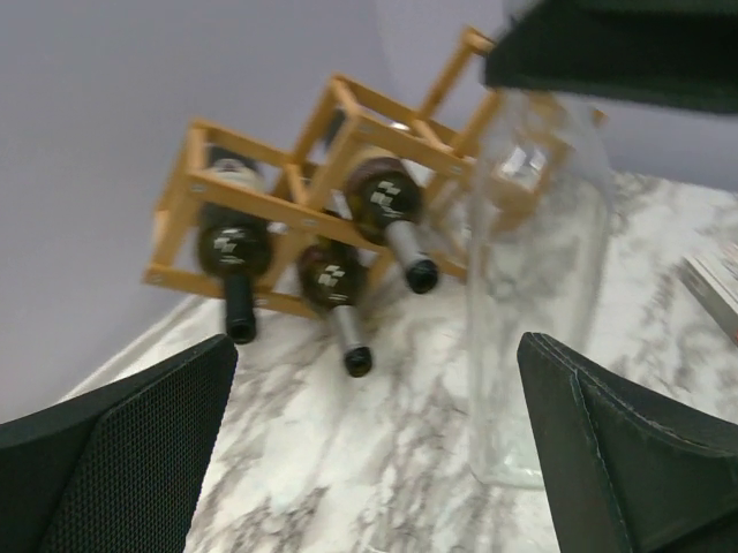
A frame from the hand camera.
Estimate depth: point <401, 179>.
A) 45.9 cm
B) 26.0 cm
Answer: A
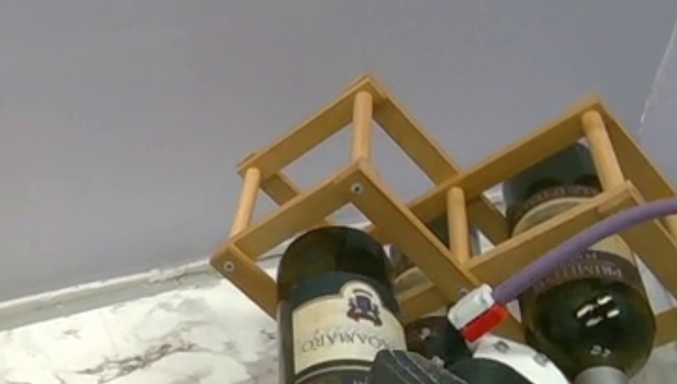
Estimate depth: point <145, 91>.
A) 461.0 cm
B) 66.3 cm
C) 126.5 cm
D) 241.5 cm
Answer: B
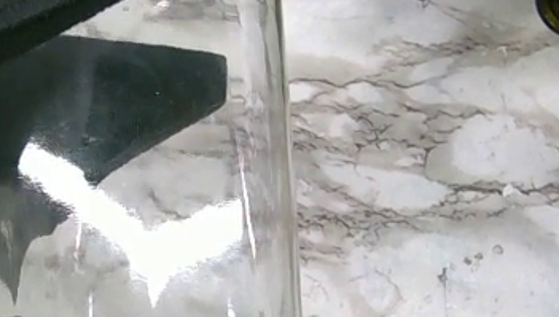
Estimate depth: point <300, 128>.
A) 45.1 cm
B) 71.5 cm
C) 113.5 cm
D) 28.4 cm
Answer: A
